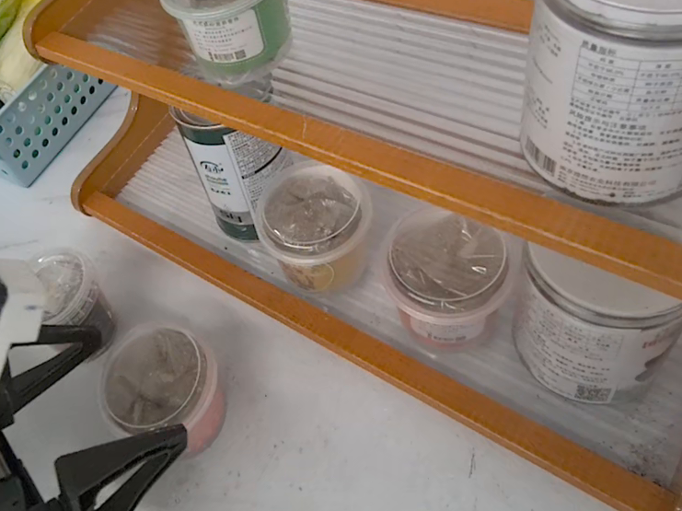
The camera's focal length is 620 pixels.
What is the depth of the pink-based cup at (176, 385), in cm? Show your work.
Real size ~ 8.4 cm
Edges: (105, 365), (224, 400)
Apparent size = sqrt((224 - 105)**2 + (400 - 365)**2) = 124 px
Depth = focal length * real size / apparent size = 620 * 8.4 / 124 = 42.0 cm
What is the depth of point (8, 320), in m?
0.302
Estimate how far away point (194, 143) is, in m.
0.423
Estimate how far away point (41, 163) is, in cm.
63.0
